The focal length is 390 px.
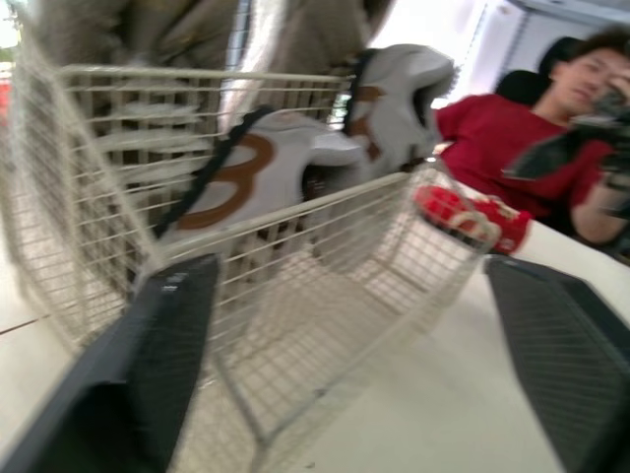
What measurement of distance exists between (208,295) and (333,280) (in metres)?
0.31

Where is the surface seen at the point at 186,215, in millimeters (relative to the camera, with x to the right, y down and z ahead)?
(-67, -9, 196)

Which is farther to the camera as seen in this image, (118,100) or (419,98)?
(419,98)

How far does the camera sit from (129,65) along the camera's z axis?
0.558 feet

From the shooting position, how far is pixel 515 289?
0.09 metres

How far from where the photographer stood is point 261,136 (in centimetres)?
20.5

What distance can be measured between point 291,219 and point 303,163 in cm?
2.9

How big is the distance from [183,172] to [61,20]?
8.8 cm

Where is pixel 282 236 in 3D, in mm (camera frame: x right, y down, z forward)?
(-19, 1, 200)

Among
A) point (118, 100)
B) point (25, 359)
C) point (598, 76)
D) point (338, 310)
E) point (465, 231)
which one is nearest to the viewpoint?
point (118, 100)

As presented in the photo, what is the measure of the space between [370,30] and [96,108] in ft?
0.65

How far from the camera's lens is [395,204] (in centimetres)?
28.7

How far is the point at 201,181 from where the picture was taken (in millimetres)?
204

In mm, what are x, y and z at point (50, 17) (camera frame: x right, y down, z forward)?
(-102, -82, 146)

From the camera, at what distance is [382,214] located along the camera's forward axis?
0.28 meters

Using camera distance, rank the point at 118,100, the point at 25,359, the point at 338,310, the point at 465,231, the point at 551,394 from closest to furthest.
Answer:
the point at 551,394, the point at 118,100, the point at 25,359, the point at 338,310, the point at 465,231

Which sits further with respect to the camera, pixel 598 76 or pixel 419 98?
pixel 598 76

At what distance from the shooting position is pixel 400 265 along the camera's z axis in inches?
17.80

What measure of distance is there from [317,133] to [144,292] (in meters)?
0.16

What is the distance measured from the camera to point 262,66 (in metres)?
0.28

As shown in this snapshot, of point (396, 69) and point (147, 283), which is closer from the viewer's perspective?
point (147, 283)

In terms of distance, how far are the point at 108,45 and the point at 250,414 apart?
0.512ft

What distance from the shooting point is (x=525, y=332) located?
0.271 feet
